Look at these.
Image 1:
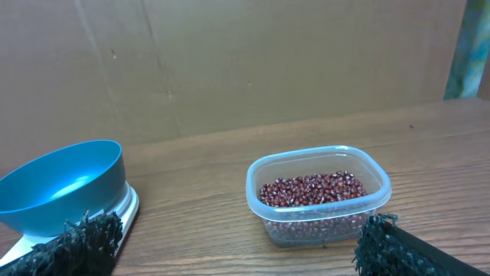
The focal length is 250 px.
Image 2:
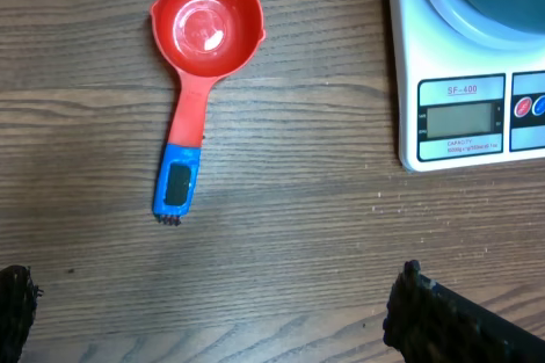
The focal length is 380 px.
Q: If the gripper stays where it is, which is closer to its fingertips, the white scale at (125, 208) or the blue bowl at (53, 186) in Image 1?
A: white scale
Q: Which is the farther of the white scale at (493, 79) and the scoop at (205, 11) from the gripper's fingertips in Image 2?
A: white scale
